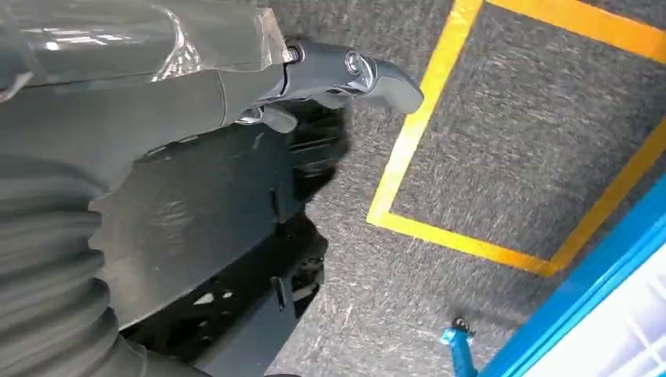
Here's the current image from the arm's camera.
How far does the camera sit from the spot at pixel (601, 59)? Use inches.
approximately 23.9 inches
Depth to the spot at pixel (637, 44), please. Use inches.
approximately 23.4 inches
How far away does the spot at pixel (595, 22) sit from the point where this was shot? Use inches.
approximately 22.8 inches
What's the depth of the spot at pixel (644, 42) in this frame? Use inches.
approximately 23.4 inches
need distance the spot at pixel (595, 22) to the spot at pixel (644, 42)
Use inches.
approximately 4.0 inches
Say how far the spot at pixel (601, 59) is from the spot at pixel (637, 44). Use inches.
approximately 2.4 inches
